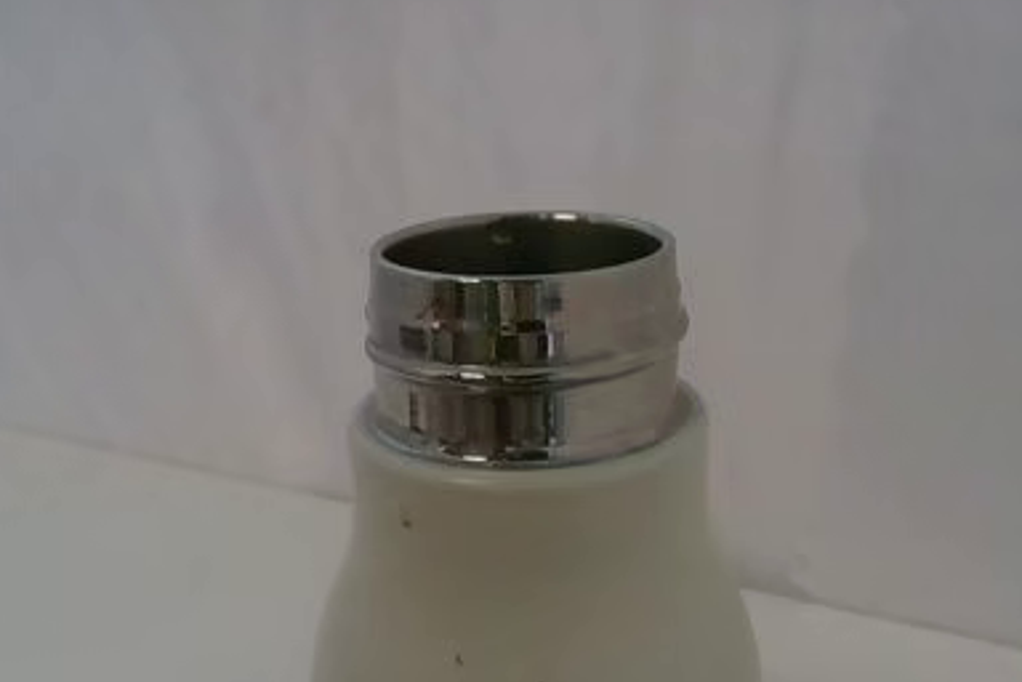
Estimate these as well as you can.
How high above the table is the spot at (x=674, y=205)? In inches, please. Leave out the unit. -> 6.9
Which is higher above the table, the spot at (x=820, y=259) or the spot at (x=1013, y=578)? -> spot at (x=820, y=259)
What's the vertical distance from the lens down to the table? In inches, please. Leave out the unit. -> 9.9
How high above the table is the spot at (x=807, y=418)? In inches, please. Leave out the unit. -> 3.6
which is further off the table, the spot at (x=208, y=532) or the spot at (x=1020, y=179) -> spot at (x=1020, y=179)
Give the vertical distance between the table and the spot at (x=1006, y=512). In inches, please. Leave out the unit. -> 2.5
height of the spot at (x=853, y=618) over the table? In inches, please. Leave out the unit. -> 0.0
